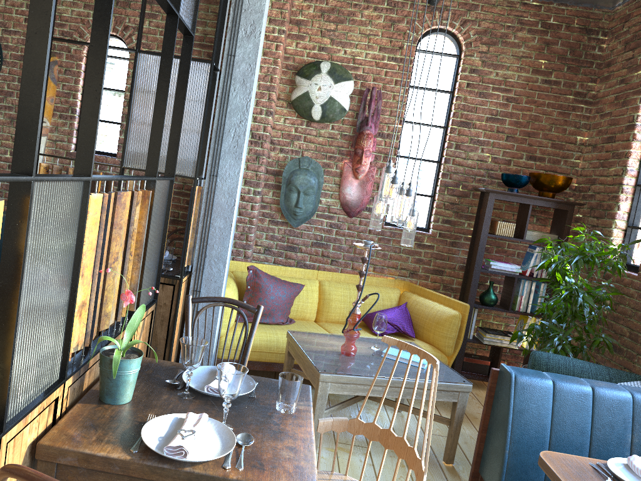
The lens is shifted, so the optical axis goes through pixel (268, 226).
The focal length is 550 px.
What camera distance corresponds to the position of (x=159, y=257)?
264cm

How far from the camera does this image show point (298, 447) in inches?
64.6

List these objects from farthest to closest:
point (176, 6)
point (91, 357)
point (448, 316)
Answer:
point (448, 316) → point (176, 6) → point (91, 357)

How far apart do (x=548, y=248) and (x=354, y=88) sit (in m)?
2.03

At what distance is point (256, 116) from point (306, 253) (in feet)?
4.29

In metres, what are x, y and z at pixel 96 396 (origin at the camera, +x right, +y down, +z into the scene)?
(-0.55, 0.55, 1.77)

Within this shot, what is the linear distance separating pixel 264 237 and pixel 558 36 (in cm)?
304

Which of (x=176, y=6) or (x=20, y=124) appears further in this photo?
(x=176, y=6)

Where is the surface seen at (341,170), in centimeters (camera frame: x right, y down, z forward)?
(65, -49, 489)

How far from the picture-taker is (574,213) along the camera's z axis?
4714mm

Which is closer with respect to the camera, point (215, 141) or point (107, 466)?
point (107, 466)

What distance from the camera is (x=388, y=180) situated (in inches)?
128

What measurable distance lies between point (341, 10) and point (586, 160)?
244 centimetres

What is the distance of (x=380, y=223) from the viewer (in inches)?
137

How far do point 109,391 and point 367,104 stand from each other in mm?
3735

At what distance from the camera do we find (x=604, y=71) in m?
4.61

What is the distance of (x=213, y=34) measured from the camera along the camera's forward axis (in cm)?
484

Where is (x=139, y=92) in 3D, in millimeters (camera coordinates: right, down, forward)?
(-737, -767, 3164)

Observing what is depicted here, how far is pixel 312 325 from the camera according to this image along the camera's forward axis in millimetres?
4384

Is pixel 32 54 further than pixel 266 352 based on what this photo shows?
No

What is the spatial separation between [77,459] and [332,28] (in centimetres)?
420

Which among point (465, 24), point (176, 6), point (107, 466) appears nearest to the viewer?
point (107, 466)

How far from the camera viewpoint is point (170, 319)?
3252 millimetres
